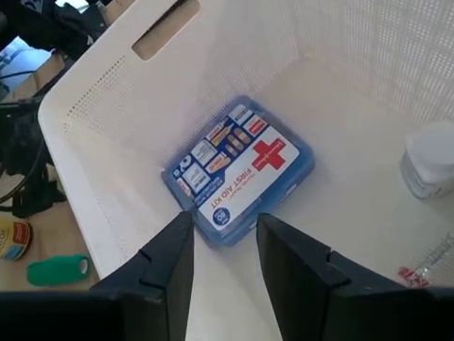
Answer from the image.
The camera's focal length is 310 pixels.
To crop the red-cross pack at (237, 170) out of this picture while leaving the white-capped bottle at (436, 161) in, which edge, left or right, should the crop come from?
Left
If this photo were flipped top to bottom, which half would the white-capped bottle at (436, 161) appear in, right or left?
Right
